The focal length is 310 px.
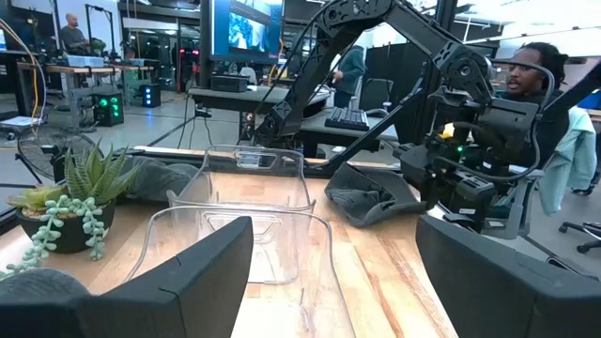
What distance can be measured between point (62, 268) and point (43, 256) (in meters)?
0.025

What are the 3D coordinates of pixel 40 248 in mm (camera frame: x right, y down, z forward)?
(-296, 86, 339)

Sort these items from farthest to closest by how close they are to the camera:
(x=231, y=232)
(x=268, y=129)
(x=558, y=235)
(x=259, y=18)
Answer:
1. (x=558, y=235)
2. (x=259, y=18)
3. (x=268, y=129)
4. (x=231, y=232)

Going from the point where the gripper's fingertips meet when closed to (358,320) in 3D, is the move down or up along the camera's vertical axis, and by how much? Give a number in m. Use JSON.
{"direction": "down", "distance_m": 0.139}

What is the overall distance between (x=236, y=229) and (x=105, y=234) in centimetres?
40.2

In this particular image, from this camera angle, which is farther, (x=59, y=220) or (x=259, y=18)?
(x=259, y=18)

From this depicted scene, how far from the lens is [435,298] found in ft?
1.205

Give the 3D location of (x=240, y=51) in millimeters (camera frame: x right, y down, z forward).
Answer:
(-268, -522, 1307)

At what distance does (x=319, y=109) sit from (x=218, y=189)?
2.755 feet

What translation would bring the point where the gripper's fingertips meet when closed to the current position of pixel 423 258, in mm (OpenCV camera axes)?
(30, 10, -9)

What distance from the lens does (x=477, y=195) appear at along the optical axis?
1.445ft

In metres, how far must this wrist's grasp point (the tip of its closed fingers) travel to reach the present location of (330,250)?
0.334

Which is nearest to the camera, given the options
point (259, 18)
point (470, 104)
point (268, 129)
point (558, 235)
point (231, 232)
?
point (231, 232)

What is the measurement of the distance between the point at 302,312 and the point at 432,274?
262 millimetres

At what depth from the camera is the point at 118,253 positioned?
1.274 feet

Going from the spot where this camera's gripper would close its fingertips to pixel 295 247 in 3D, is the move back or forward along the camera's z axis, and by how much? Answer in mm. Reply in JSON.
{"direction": "forward", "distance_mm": 259}

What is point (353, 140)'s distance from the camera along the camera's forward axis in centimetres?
106.2

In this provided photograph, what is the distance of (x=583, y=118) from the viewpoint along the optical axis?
1.453m

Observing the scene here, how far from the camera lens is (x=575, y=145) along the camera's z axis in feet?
4.861

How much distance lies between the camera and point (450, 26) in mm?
666

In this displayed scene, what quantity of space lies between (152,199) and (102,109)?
182.60 inches

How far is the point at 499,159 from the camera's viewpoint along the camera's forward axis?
0.452m

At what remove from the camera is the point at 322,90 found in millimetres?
1515

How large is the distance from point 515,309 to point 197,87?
1.275 meters

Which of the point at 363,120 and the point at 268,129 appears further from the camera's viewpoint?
the point at 363,120

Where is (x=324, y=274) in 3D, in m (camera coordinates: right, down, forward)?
(0.028, 0.132, 0.392)

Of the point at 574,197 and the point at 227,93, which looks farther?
the point at 574,197
